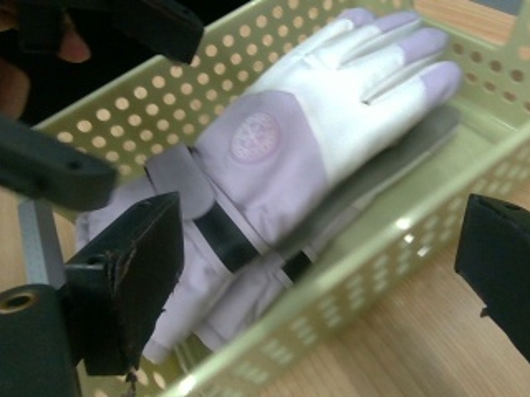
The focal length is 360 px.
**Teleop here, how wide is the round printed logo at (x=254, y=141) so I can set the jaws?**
About 3 centimetres.

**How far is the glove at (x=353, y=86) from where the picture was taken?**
Close to 20 centimetres.

